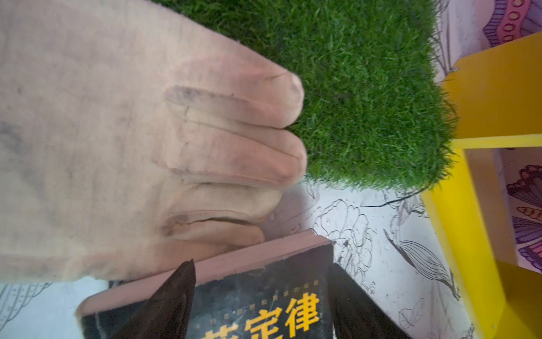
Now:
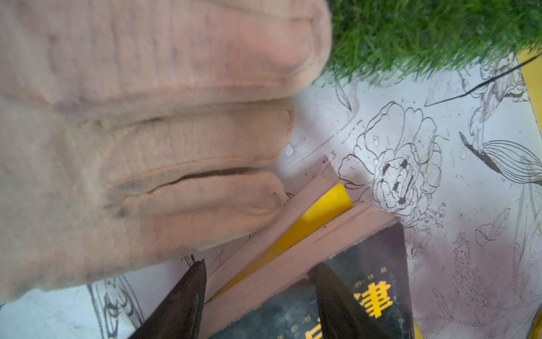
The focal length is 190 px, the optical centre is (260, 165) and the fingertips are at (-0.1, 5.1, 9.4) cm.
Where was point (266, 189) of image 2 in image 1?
[254, 238]
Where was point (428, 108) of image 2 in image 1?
[362, 208]
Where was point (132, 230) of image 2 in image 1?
[168, 247]
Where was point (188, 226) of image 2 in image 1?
[200, 253]
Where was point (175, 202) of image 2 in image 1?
[200, 233]
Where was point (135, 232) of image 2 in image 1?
[169, 249]
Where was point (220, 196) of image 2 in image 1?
[226, 235]
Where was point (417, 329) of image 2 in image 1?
out of view
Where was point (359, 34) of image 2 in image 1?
[321, 163]
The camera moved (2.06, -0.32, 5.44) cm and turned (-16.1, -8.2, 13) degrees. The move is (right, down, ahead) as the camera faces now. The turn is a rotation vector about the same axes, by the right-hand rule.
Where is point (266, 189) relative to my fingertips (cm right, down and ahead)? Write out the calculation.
In image 1: (254, 238)
Lens distortion: small
Corrected for the turn = (254, 238) rotated by (16.1, 8.2, -13) degrees = (291, 179)
Parallax in x = 291 - 266 = 25 px
Pixels from centre = 291 - 260 = 31 px
Depth = (focal length * move right - pixels from centre * move ahead) / parallax = (190 * 2.06 - 31 * 5.44) / 25 = (391.4 - 168.64) / 25 = 222.76 / 25 = 8.9 cm
Right of the camera = (x - centre x) * depth / focal length = (266 - 260) * 8.9 / 190 = 0.3 cm
Down from the camera = (y - centre y) * depth / focal length = (189 - 165) * 8.9 / 190 = 1.1 cm
From the fingertips = (right, down, depth) - fingertips = (0.3, 1.1, 8.9) - (-0.1, 5.1, 9.4) = (0.4, -4.0, -0.5) cm
Between the fingers? no
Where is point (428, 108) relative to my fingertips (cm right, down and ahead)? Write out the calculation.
In image 1: (362, 208)
Lens distortion: small
Corrected for the turn = (362, 208) rotated by (16.1, 8.2, -13) degrees = (401, 126)
Parallax in x = 401 - 428 = -27 px
Pixels from centre = 401 - 260 = 141 px
Depth = (focal length * move right - pixels from centre * move ahead) / parallax = (190 * 2.06 - 141 * 5.44) / (-27) = (391.4 - 767.04) / (-27) = -375.64 / (-27) = 13.9 cm
Right of the camera ~ 12.4 cm
Down from the camera ~ -3.9 cm
From the fingertips = (right, down, depth) - fingertips = (12.4, -3.9, 13.9) - (-0.1, 5.1, 9.4) = (12.5, -9.0, 4.5) cm
Between the fingers? no
